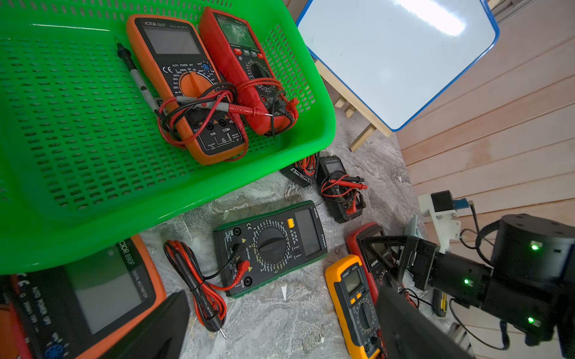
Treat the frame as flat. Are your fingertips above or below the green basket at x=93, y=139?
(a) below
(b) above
a
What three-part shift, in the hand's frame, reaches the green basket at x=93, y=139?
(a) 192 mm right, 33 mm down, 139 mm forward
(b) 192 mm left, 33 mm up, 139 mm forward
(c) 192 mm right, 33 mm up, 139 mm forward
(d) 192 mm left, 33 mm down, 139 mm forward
b
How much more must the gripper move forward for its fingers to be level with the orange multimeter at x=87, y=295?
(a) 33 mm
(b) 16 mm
a
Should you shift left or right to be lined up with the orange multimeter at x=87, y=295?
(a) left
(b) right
a
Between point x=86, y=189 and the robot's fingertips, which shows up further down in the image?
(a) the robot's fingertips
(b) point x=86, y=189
a
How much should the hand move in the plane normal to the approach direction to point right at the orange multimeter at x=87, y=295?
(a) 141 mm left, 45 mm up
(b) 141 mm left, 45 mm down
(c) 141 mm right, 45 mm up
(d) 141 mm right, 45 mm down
b
